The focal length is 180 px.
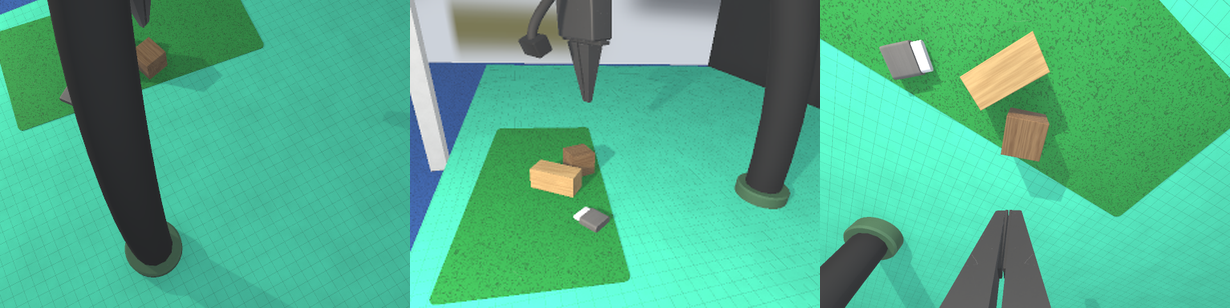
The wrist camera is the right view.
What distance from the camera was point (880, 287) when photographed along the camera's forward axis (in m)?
0.41

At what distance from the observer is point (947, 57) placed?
197 millimetres

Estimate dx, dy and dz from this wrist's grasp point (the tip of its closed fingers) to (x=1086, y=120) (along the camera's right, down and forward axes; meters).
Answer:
(0.089, -0.080, 0.115)

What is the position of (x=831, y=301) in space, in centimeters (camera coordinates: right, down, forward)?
(-24.3, 18.6, 22.2)

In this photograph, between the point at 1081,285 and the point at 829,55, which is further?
the point at 1081,285

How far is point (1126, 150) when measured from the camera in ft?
0.80

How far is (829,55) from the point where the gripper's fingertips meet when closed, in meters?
0.27

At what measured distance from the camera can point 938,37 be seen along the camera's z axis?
18.9cm

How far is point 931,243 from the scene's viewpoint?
33.7 centimetres

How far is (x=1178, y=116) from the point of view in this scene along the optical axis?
8.70 inches

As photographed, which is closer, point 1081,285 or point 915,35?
point 915,35

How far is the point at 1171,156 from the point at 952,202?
33.6 cm

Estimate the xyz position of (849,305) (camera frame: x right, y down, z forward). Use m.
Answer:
(-0.443, 0.383, 0.445)

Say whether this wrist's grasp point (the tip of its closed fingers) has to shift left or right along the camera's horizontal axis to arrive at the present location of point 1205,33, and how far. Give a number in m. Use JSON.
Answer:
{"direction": "right", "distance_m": 0.200}

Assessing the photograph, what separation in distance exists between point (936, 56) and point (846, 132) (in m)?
0.17

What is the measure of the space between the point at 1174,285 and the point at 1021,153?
1.558 feet

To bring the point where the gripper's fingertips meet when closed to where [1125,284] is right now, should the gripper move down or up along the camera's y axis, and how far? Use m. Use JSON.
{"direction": "down", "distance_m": 0.246}

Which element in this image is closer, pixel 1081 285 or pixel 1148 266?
pixel 1148 266

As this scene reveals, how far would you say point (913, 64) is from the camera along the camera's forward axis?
0.623ft

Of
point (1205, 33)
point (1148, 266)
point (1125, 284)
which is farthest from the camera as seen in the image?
point (1125, 284)

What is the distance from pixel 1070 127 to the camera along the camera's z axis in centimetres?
23.0

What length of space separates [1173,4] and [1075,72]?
10.8cm

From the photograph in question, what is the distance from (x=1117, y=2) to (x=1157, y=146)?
0.18 metres

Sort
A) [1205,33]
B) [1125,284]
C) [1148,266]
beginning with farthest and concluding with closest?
[1125,284]
[1148,266]
[1205,33]

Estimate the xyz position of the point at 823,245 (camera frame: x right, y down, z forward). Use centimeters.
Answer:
(-39.5, 18.0, 34.5)

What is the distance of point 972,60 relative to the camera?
19.8 cm

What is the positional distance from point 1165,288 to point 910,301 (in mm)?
596
